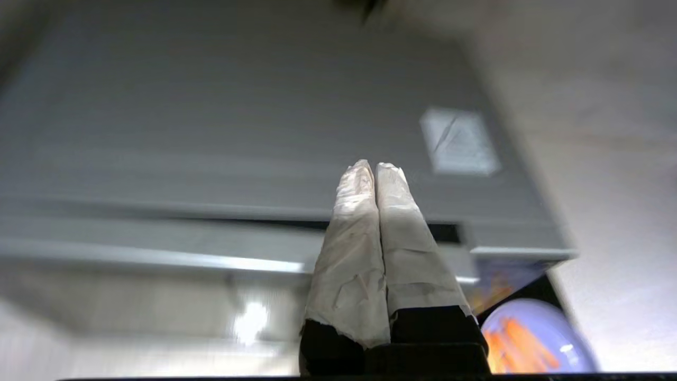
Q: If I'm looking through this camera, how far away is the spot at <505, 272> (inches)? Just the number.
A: 12.5
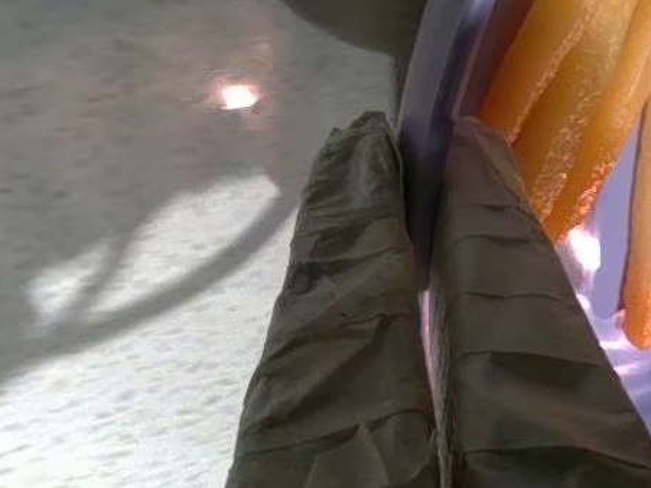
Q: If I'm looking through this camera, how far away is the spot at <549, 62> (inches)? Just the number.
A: 5.5
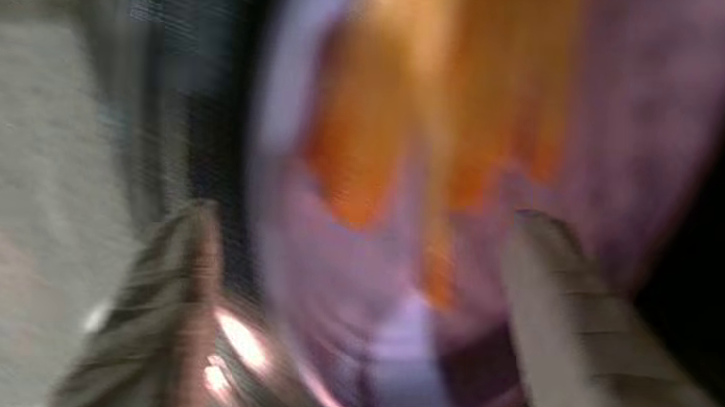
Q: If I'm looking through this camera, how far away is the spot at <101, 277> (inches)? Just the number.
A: 8.1
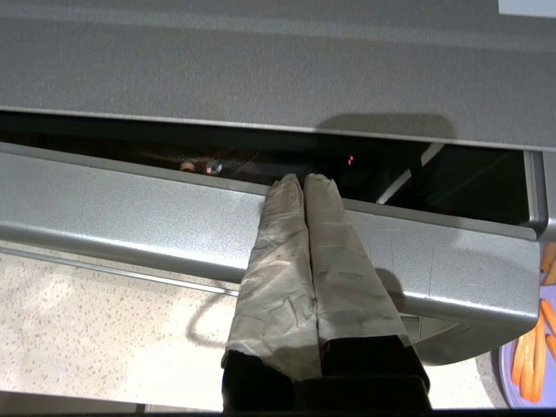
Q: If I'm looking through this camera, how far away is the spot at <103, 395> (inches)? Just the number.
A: 13.6
